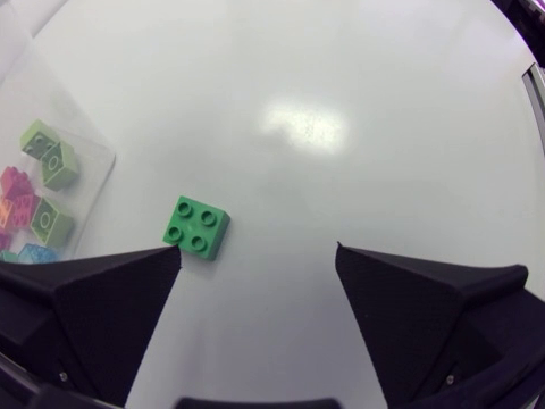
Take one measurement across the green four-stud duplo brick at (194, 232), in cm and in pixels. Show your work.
Physical span ≈ 3.0 cm
Opposite edges: (187, 251), (206, 205)
Span in pixels = √((206 - 187)² + (251 - 205)²) = 50 px
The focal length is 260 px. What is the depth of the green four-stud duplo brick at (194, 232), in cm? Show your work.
Distance = focal length × physical span / span in pixels = 260 × 3.0 / 50 = 15.6 cm
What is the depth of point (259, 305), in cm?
15.1
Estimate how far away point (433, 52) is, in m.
0.21
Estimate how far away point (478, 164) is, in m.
0.17
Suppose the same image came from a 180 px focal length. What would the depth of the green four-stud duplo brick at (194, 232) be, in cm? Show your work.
Distance = focal length × physical span / span in pixels = 180 × 3.0 / 50 = 10.8 cm
